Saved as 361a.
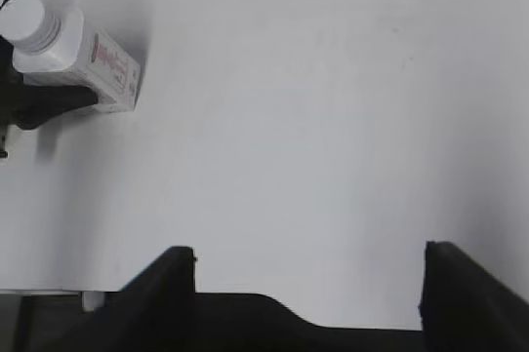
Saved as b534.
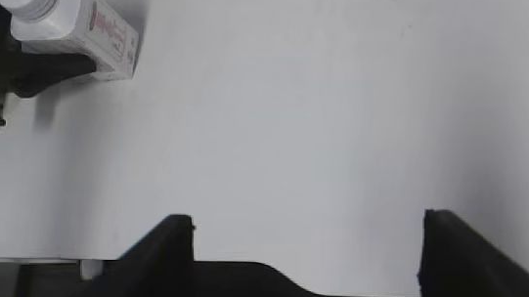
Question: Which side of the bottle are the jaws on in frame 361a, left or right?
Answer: right

